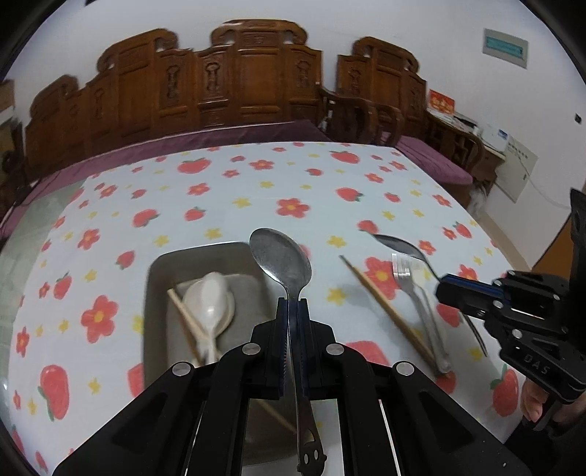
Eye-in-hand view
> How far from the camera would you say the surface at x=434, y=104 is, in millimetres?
1154 millimetres.
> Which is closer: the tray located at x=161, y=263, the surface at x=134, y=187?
The tray located at x=161, y=263.
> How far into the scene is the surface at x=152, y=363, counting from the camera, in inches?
5.9 inches.
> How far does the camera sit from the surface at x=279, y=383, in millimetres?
68 millimetres.
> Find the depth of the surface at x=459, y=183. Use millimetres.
893 millimetres.
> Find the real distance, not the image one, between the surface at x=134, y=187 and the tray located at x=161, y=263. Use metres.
0.326 metres.
